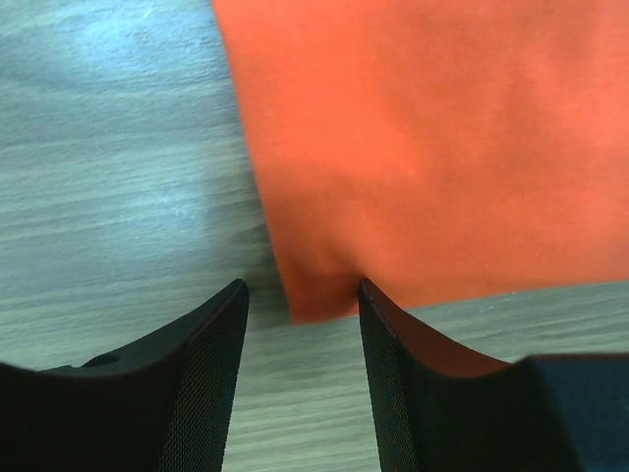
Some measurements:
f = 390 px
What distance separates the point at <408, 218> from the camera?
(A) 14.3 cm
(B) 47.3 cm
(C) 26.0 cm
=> A
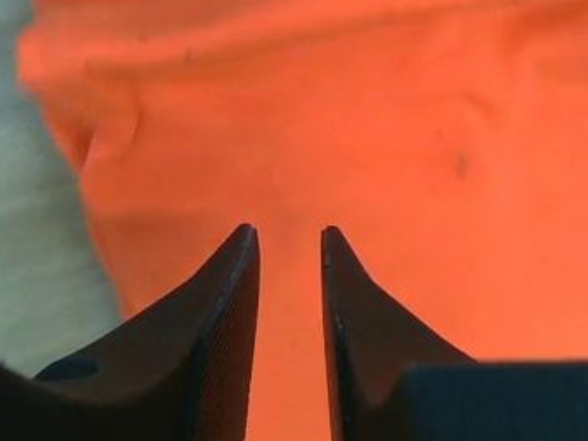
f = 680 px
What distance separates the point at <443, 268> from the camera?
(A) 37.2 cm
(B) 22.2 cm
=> B
